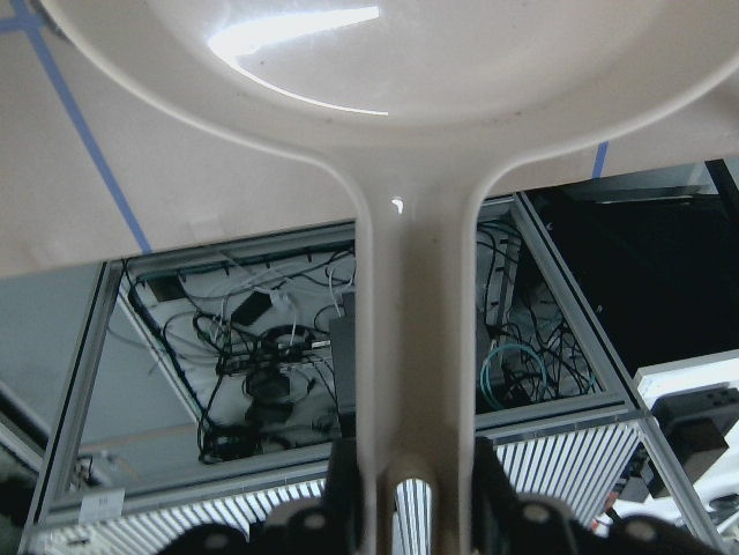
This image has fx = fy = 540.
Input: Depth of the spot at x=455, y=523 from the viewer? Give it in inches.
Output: 5.3 inches
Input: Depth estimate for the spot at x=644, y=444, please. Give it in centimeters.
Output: 99.7 centimeters
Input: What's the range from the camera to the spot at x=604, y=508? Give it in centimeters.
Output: 128.6 centimeters
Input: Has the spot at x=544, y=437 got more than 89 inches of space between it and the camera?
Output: no
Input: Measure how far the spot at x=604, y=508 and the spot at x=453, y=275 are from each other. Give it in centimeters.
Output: 138.3 centimeters
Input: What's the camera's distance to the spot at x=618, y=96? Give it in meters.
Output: 0.161 meters
